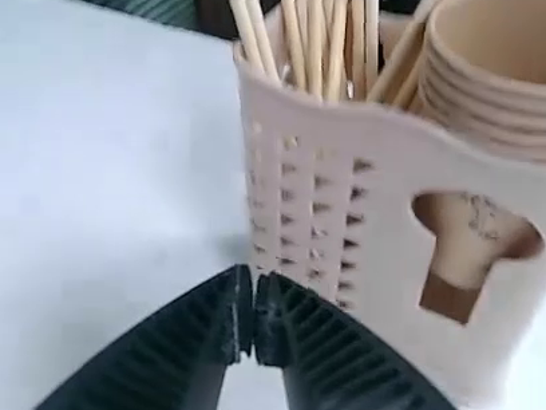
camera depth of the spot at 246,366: 31.8 cm
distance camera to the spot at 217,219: 39.2 cm
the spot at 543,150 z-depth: 19.0 cm
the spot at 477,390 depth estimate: 29.7 cm
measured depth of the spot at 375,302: 26.7 cm
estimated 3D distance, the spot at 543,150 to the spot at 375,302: 10.5 cm
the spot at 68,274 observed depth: 36.2 cm
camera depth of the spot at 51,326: 33.6 cm
